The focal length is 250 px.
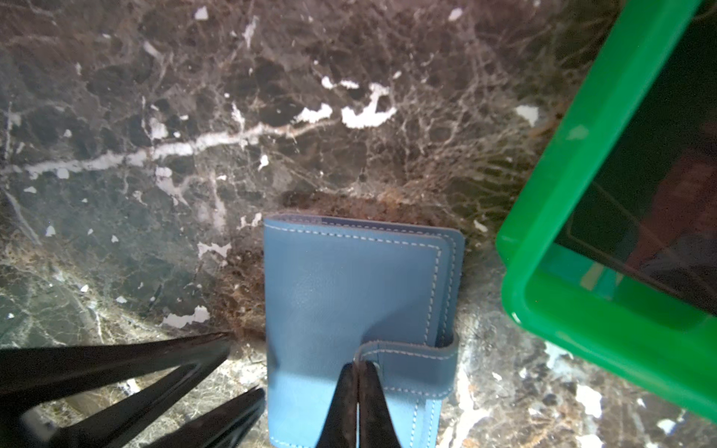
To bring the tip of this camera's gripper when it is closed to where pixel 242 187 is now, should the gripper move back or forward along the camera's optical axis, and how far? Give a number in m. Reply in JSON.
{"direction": "forward", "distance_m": 0.021}

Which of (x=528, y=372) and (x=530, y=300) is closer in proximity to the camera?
(x=530, y=300)

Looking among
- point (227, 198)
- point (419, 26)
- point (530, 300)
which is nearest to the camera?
point (530, 300)

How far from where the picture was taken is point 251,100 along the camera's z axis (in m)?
0.11

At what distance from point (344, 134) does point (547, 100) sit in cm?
7.3

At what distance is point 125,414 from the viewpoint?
0.10 m

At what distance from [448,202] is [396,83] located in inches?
1.87

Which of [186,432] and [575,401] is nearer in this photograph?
[186,432]

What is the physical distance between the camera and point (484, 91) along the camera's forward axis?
0.294ft

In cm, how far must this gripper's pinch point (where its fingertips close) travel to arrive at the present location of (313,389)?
2.7

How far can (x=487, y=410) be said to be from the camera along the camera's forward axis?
0.11m

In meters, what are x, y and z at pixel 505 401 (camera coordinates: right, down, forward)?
(0.067, 0.070, 0.112)

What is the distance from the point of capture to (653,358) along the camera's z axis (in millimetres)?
66

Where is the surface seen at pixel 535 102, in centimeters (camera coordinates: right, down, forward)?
(6.3, -4.3, 8.7)

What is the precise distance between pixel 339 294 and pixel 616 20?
0.407 ft

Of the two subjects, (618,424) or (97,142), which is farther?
(97,142)

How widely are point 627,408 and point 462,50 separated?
0.485ft

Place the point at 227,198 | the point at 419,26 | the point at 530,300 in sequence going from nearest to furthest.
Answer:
the point at 530,300, the point at 419,26, the point at 227,198

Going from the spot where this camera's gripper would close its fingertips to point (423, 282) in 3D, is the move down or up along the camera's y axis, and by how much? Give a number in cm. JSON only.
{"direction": "up", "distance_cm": 3.4}

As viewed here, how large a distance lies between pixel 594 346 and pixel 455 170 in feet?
0.21

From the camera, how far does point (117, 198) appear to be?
5.13 inches

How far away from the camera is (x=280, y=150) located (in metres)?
0.11

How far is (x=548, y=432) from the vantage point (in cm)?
11.1

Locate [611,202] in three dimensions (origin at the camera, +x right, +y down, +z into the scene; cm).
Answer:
(7.3, -0.8, 7.2)

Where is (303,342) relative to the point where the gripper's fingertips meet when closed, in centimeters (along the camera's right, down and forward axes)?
(-2.1, -0.7, 1.1)

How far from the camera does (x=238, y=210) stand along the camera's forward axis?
11.8cm

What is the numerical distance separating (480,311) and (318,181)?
0.282ft
